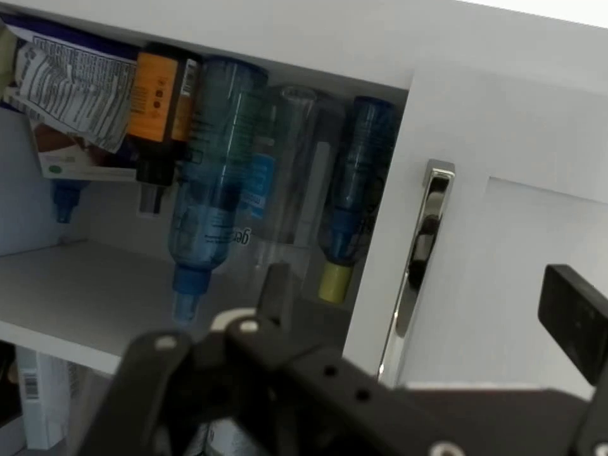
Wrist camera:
Query: What's the distance to the large blue-tinted bottle located at (214, 164) from the camera position (m)?
Result: 0.338
Query: What is the distance between the orange label located at (156, 102) and the large blue-tinted bottle located at (214, 164), measured point to point (m)?
Result: 0.057
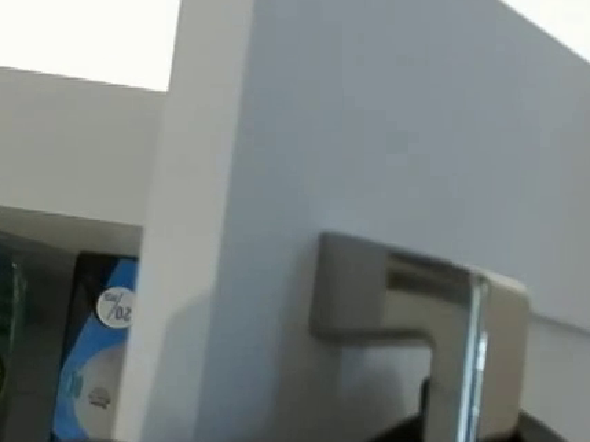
Query: What's the distance to the open cabinet door located at (447, 139) from the camera position (m)?
Result: 0.194
Query: What is the distance between pixel (332, 41) and the open cabinet door located at (447, 139), measured point to point (m)?
Result: 0.033
